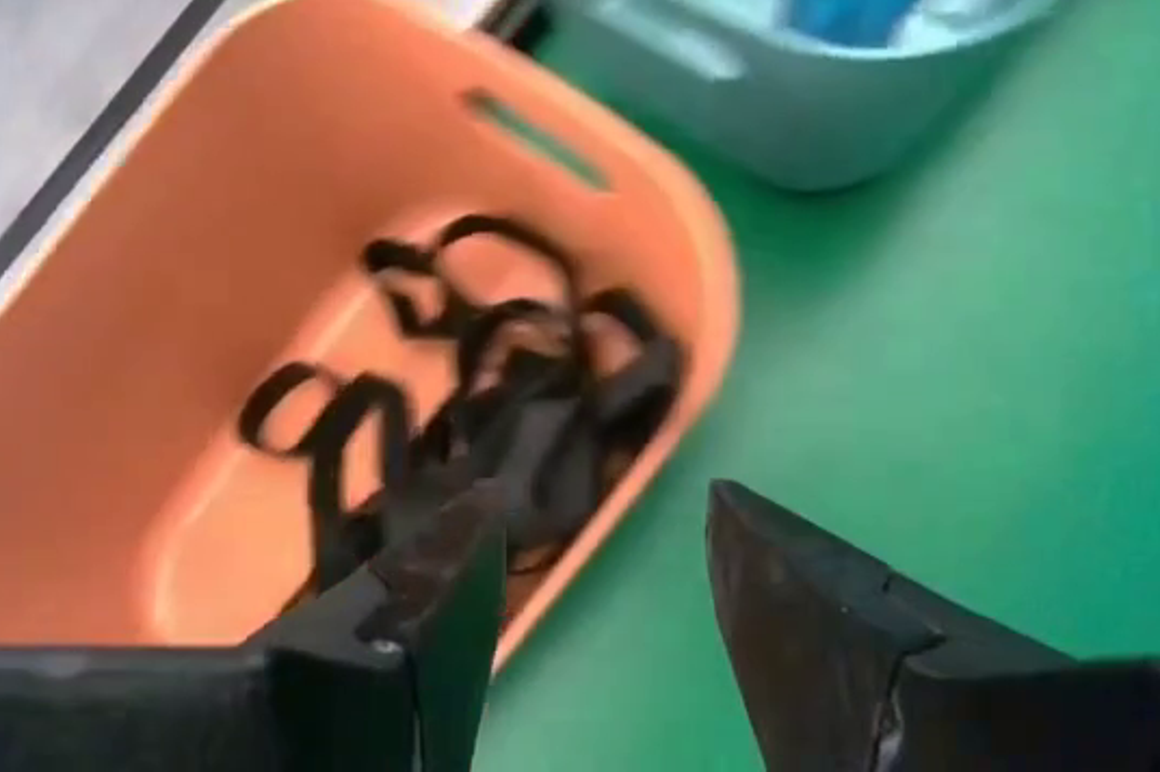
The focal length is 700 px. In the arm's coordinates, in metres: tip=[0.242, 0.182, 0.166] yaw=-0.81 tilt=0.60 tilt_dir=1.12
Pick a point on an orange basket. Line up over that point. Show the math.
Orange basket: pixel (72, 515)
Where the gripper would land: (679, 529)
Gap right in the picture ≈ -0.232 m
Gap up in the picture ≈ 0.004 m
Picture right, in the arm's axes = (cos(yaw), sin(yaw)) = (cos(-0.81), sin(-0.81)) = (0.689, -0.724)
Picture up, in the arm's axes = (-sin(yaw), cos(yaw)) = (0.724, 0.689)
Move = gap right * picture right + gap up * picture up = -0.232 * (0.689, -0.724) + 0.004 * (0.724, 0.689) = (-0.157, 0.171) m
New position = tip + move = (0.242, 0.182) + (-0.157, 0.171) = (0.085, 0.353) m
Distance to move = sqrt((-0.157)^2 + 0.171^2) = 0.232 m
Lined up to begin with (within 0.02 m)? 0.232 >= 0.02, so no
